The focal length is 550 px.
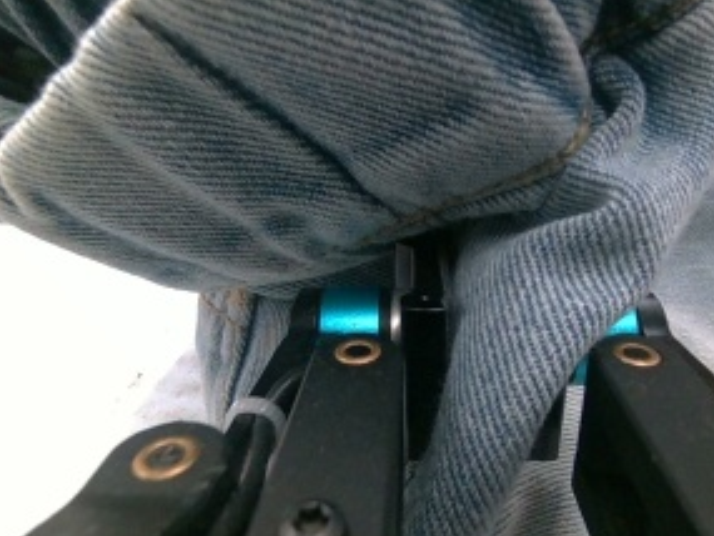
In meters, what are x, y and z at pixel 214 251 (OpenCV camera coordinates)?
(-0.023, -0.003, 0.090)

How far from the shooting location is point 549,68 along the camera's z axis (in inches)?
2.65

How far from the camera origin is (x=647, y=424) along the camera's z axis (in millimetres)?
59

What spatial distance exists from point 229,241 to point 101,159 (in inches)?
0.83

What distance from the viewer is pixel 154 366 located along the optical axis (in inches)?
7.52

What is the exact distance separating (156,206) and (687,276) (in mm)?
185

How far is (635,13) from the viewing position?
70 millimetres

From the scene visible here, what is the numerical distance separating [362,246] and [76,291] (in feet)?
0.595

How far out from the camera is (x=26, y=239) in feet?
0.896

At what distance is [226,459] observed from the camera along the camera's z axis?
0.062 m

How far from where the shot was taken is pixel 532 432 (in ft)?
0.238

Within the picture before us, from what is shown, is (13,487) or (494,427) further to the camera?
(13,487)

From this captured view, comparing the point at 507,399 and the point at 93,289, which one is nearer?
the point at 507,399

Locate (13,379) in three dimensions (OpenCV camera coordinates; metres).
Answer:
(-0.115, 0.038, 0.196)

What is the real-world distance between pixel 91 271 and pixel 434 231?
19.5 centimetres

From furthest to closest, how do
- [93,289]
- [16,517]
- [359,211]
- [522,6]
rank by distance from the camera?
[93,289] > [16,517] > [359,211] > [522,6]

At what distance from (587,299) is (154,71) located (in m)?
0.063

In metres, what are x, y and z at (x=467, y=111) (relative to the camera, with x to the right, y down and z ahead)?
(0.014, -0.020, 0.069)

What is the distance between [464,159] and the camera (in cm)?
7.4

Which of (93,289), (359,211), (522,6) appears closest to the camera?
(522,6)

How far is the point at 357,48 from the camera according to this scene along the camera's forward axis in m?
0.065

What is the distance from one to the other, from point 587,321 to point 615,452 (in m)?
0.017

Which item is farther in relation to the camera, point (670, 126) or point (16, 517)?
point (16, 517)
